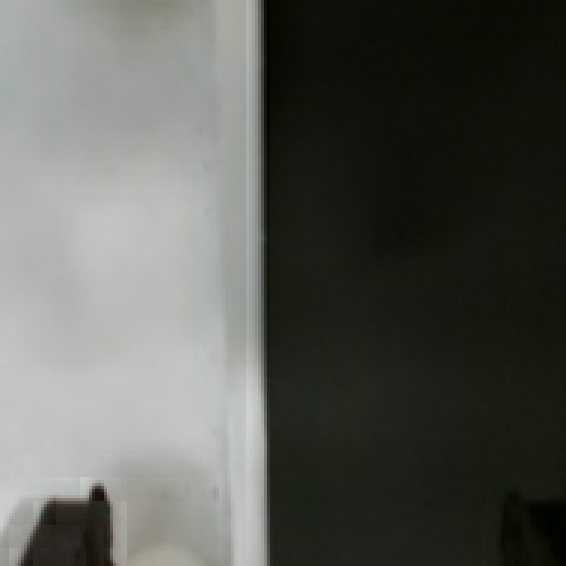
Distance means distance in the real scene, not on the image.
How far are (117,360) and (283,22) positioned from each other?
0.055 meters

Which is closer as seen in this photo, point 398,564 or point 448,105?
point 448,105

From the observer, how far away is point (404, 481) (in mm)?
125

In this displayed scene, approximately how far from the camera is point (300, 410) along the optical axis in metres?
0.116

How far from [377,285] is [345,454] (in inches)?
1.05

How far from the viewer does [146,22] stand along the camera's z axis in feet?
0.294

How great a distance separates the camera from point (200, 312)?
4.11 inches

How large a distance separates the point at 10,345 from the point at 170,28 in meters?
0.052

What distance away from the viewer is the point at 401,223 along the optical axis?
0.362 feet

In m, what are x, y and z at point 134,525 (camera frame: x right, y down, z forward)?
(-0.036, 0.034, 0.115)

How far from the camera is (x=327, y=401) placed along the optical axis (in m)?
0.116

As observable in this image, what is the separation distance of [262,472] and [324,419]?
0.017 meters

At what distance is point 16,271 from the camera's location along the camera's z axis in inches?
3.80

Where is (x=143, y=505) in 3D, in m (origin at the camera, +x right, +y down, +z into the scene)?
(-0.034, 0.030, 0.114)

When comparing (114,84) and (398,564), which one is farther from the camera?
(398,564)

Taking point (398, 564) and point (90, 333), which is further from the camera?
point (398, 564)

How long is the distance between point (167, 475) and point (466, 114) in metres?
0.085

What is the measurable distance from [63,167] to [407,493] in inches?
3.74

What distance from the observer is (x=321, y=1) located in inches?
3.85

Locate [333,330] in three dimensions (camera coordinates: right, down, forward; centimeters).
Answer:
(1.2, 0.6, 11.3)

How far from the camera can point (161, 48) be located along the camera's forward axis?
0.091 metres
